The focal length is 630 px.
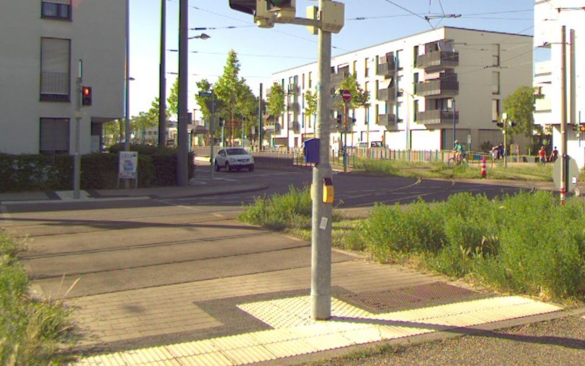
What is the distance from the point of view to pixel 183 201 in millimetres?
15492

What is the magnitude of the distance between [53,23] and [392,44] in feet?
175

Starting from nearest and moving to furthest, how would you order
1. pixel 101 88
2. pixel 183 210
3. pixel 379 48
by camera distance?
pixel 183 210
pixel 101 88
pixel 379 48

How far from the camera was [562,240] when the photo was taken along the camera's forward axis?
5809mm

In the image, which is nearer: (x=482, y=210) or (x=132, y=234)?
(x=482, y=210)

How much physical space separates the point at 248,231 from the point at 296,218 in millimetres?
1571

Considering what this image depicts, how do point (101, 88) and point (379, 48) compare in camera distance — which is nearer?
point (101, 88)

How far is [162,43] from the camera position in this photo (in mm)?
39079

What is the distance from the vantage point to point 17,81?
23111 millimetres

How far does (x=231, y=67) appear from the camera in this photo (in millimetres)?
54605

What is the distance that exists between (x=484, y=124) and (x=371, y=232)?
6126cm

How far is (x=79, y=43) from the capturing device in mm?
23963

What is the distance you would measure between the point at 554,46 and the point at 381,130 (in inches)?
1143

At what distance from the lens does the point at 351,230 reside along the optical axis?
893 cm

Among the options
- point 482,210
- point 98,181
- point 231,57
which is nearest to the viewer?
point 482,210

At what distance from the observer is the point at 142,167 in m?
23.0

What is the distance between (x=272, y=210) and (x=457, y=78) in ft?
185

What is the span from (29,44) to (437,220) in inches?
785

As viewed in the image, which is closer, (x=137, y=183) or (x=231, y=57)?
(x=137, y=183)

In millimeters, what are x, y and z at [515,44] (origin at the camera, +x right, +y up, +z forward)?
(24759, 14688, 66919)

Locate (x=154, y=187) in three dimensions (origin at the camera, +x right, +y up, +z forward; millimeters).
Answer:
(-4357, -106, 20404)

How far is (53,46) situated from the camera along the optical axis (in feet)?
77.9

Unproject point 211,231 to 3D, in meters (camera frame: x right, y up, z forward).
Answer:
(-1.27, -0.73, 10.23)
